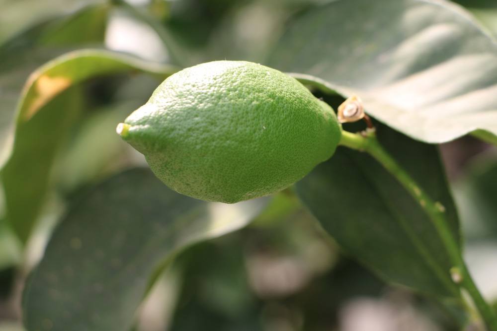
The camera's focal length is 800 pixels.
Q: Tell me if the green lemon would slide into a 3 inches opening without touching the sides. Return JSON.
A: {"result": true}
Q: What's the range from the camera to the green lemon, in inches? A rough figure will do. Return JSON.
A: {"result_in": 10}
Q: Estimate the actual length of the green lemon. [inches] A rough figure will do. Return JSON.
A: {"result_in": 3}
